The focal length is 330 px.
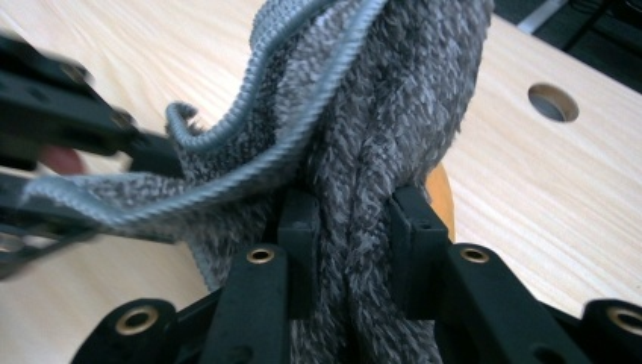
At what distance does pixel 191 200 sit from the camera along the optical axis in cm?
8.0

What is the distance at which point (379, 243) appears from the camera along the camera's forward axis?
85 millimetres

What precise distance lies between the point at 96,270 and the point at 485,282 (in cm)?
21.2

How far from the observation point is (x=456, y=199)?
24.8 cm

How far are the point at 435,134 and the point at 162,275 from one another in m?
0.178

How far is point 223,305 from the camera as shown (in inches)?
2.22

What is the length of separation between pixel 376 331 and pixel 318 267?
2.1 cm

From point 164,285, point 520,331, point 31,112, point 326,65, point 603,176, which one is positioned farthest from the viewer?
point 603,176

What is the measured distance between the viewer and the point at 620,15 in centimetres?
96.7

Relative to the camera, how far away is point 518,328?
5.0 cm

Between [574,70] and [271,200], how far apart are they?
39.8 centimetres

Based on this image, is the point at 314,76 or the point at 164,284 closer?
the point at 314,76

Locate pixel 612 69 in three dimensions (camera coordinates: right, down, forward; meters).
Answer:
(1.102, -0.428, 1.229)

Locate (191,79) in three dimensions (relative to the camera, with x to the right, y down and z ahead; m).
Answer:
(-0.106, -0.086, 0.272)

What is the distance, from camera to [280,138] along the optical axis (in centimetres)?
8.5

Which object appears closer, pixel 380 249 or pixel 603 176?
pixel 380 249

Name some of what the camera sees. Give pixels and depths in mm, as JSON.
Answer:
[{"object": "bunched grey cloth", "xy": [394, 114], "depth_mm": 86}]

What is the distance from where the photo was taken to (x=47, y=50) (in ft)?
0.879
